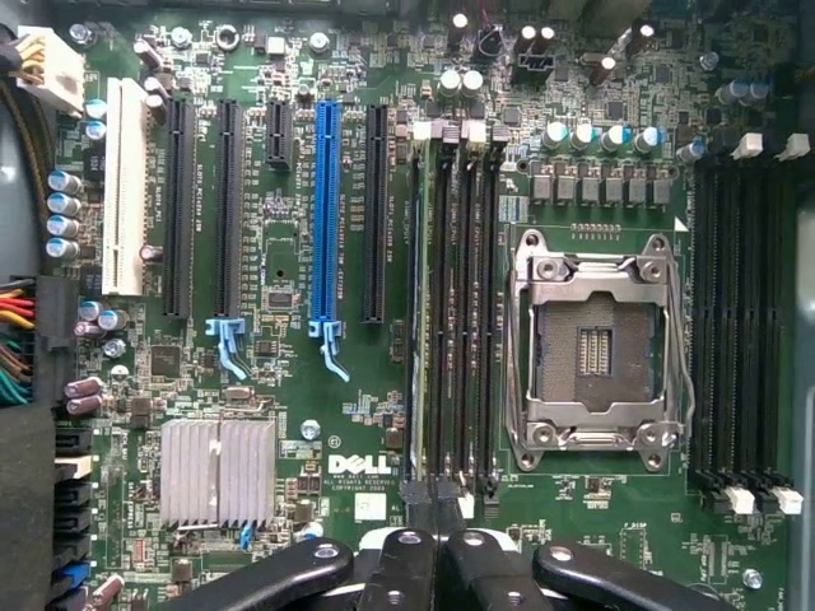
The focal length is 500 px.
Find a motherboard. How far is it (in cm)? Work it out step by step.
Location: (380, 255)
Opposite edges: (80, 304), (788, 305)
Size in the image = √((788 - 80)² + (305 - 304)²) = 708 px
Real size ≈ 30.5 cm
Depth = focal length × real size / size in the image = 500 × 30.5 / 708 = 21.5 cm
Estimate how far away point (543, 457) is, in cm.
21.8
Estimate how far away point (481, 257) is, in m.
0.21
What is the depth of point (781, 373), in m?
0.22
